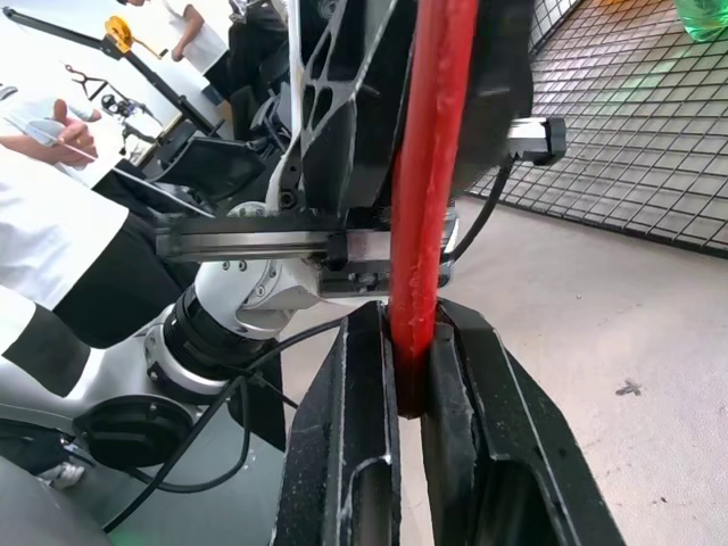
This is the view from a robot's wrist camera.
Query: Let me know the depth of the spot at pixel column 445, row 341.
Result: Maybe 7.6 cm.
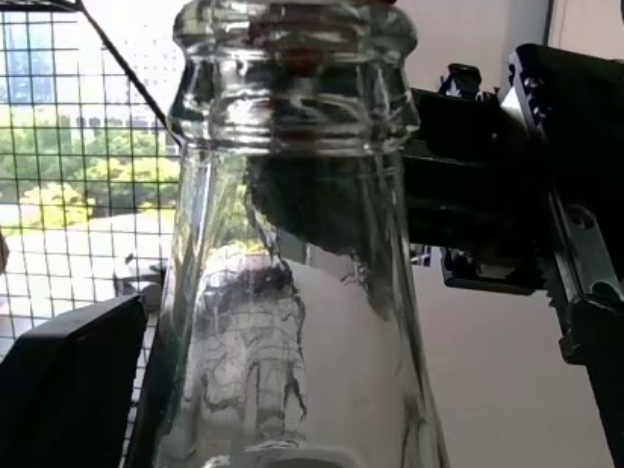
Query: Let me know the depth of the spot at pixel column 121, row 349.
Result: Maybe 8.6 cm.
